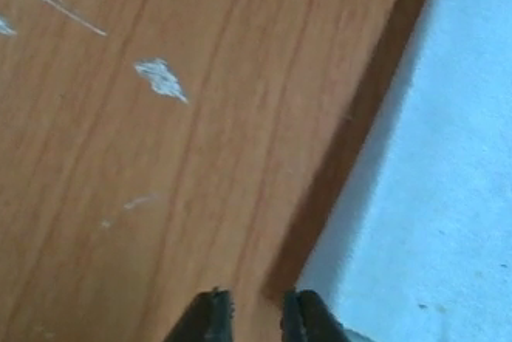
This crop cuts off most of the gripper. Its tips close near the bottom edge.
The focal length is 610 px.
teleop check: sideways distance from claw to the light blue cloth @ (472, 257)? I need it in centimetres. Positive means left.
-5.0
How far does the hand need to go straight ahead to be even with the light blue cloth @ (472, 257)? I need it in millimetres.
41
